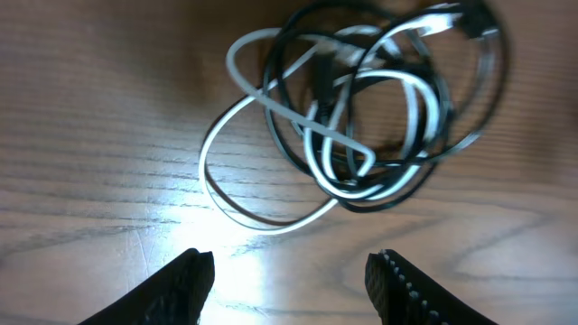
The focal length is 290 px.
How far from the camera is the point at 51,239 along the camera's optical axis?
15.2 centimetres

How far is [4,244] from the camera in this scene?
0.147m

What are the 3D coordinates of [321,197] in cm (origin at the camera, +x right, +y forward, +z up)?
(1.9, 18.4, -2.1)

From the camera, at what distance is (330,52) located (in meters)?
0.153

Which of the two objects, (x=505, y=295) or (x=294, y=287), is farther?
(x=505, y=295)

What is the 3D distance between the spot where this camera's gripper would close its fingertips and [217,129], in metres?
0.088

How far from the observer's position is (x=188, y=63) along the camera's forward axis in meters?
0.142

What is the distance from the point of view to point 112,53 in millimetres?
133

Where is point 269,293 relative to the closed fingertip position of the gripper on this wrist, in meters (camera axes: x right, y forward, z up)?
(-0.014, 0.102, -0.055)

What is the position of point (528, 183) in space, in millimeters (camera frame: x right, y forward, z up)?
(184, 224, -16)

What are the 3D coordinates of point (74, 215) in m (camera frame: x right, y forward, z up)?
(-0.113, 0.151, -0.027)

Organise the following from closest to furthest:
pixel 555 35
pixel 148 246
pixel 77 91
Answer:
pixel 77 91 < pixel 148 246 < pixel 555 35

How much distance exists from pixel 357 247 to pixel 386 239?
2.2 cm

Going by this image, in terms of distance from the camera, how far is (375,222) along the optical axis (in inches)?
7.88

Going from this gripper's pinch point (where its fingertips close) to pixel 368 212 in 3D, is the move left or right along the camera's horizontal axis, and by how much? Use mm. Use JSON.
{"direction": "right", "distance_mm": 51}

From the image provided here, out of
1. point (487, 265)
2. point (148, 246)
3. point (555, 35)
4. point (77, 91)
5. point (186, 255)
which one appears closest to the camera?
point (186, 255)

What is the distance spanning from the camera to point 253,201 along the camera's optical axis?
173mm

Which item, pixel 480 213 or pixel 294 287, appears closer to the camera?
pixel 294 287

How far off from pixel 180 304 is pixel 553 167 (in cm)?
27.7

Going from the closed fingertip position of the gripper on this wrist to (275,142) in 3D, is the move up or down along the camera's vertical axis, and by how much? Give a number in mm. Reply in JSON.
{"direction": "up", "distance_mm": 45}

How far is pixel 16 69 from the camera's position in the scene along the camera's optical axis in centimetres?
12.7

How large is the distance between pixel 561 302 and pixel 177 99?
15.22 inches

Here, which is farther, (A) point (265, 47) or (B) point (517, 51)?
(B) point (517, 51)

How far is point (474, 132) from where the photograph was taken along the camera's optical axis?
197mm

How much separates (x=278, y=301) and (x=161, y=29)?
17.8cm

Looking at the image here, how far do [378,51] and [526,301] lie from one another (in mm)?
281

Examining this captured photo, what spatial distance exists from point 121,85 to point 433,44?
0.557 ft
